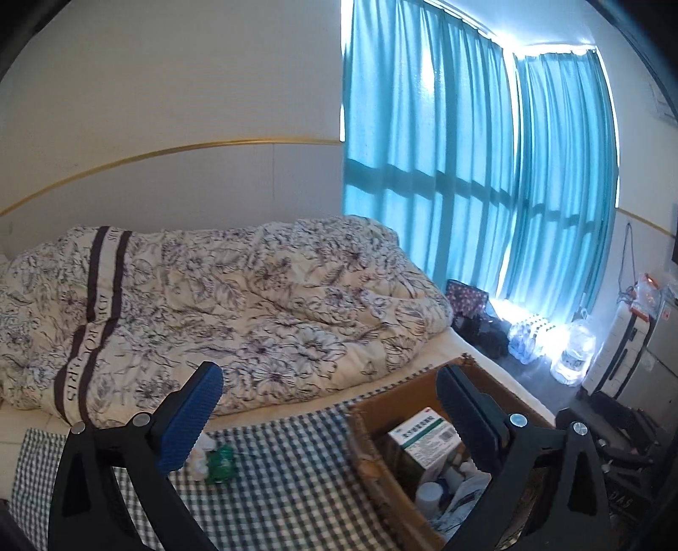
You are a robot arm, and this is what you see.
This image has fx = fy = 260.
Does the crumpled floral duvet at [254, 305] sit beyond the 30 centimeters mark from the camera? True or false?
true
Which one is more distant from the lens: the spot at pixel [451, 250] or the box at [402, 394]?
The spot at pixel [451, 250].
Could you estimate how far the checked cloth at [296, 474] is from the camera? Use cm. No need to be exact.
35 centimeters, roughly.
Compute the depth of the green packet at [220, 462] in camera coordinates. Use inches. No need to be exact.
Close to 13 inches.
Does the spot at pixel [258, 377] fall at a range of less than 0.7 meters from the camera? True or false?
true
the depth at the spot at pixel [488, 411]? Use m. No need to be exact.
That's 0.07 meters.
